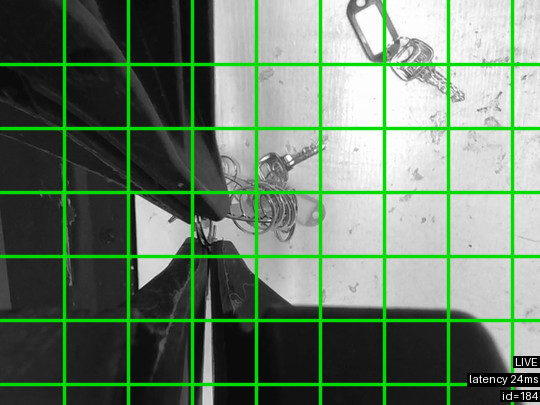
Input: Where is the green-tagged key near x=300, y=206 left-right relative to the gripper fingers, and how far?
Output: Around 67 mm right.
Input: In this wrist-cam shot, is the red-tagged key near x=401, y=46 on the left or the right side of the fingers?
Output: From what I can see, right.
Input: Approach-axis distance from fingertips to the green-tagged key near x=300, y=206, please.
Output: That'd be 94 mm.
